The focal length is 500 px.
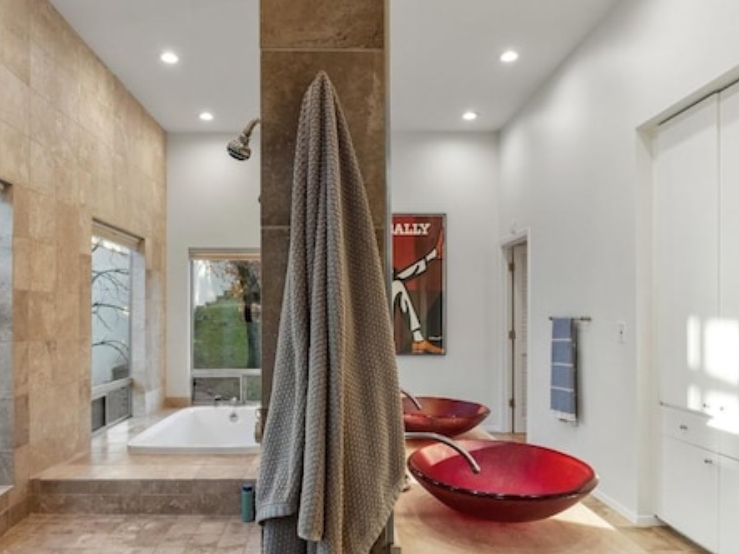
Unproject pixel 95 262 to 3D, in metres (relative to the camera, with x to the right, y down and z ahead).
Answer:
(-2.14, -0.11, 3.77)

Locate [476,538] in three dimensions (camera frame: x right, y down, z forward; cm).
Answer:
(21, 53, 99)

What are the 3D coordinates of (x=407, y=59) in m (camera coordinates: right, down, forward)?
(0.26, -1.53, 3.61)

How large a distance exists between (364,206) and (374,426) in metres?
0.38

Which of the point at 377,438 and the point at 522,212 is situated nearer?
the point at 377,438

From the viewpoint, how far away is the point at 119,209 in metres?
3.75

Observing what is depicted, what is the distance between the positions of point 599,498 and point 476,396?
1876 mm

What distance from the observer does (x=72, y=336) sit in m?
3.00

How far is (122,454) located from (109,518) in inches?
22.9

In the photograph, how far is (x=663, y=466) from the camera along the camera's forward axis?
2.66m

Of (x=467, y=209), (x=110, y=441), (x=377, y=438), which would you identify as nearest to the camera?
(x=377, y=438)

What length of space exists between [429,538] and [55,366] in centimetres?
269

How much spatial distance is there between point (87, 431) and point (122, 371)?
1047 mm

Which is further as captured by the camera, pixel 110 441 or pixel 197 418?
pixel 197 418

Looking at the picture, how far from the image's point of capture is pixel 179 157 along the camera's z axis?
15.8 feet

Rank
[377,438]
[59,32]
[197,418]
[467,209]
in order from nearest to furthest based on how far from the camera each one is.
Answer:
1. [377,438]
2. [59,32]
3. [197,418]
4. [467,209]

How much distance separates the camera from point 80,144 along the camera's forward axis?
125 inches

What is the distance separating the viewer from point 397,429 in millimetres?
861

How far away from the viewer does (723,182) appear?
2361 millimetres

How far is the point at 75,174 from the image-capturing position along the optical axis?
3101mm

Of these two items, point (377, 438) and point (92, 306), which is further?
point (92, 306)

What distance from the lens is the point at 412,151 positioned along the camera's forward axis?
16.4 feet

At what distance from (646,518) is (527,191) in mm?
2577
